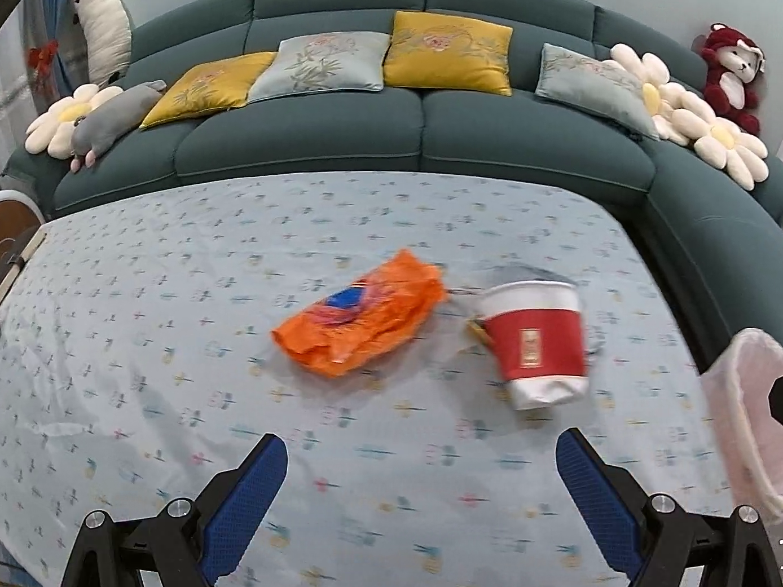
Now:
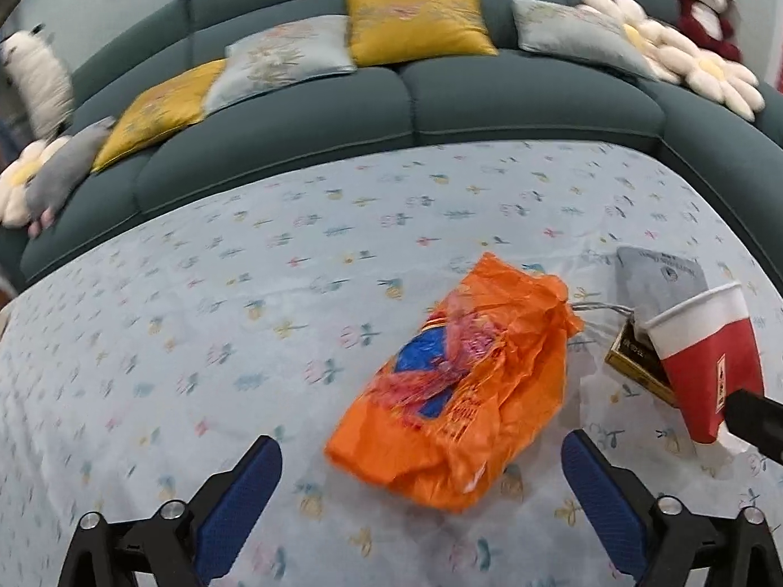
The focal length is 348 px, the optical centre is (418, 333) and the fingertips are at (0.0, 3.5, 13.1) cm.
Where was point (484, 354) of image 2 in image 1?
[378, 304]
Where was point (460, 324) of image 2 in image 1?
[373, 288]
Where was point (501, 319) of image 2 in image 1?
[397, 288]
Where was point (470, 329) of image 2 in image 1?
[378, 291]
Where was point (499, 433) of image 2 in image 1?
[368, 342]
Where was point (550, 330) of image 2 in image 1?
[423, 297]
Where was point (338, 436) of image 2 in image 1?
[281, 327]
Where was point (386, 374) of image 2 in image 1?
[319, 305]
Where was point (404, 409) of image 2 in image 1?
[323, 325]
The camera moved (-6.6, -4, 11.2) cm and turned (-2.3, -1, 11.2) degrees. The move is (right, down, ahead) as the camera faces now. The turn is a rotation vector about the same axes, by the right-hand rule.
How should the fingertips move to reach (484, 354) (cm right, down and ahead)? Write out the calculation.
Same point in image 1: (378, 304)
Lens distortion: small
With the camera's turn undone = (378, 304) rotated by (2.3, 1, -11.2) degrees = (378, 298)
Disparity in x = 378 - 484 = -106 px
Pixels from centre = 378 - 418 = -40 px
Depth = (focal length · move right - pixels from centre · move ahead) / disparity = (348 · (-6.6) - (-40) · 11.2) / (-106) = (-2296.8 - (-448)) / (-106) = -1848.8 / (-106) = 17.4 cm
Right of the camera = (x - centre x) · depth / focal length = (484 - 418) · 17.4 / 348 = 3.3 cm
Down from the camera = (y - centre y) · depth / focal length = (354 - 333) · 17.4 / 348 = 1.1 cm
From the fingertips = (right, down, depth) - fingertips = (3.3, 1.1, 17.4) - (0.0, 3.5, 13.1) = (3.3, -2.4, 4.3) cm
Between the fingers? no
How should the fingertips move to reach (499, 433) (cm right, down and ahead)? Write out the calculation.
Same point in image 1: (368, 342)
Lens distortion: small
With the camera's turn undone = (368, 342) rotated by (2.3, 1, -11.2) degrees = (376, 337)
Disparity in x = 376 - 499 = -123 px
Pixels from centre = 376 - 418 = -42 px
Depth = (focal length · move right - pixels from centre · move ahead) / disparity = (348 · (-6.6) - (-42) · 11.2) / (-123) = (-2296.8 - (-470.4)) / (-123) = -1826.4 / (-123) = 14.8 cm
Right of the camera ≈ 3.6 cm
Down from the camera ≈ 4.5 cm
From the fingertips = (right, down, depth) - fingertips = (3.6, 4.5, 14.8) - (0.0, 3.5, 13.1) = (3.6, 1.0, 1.7) cm
Between the fingers? maybe
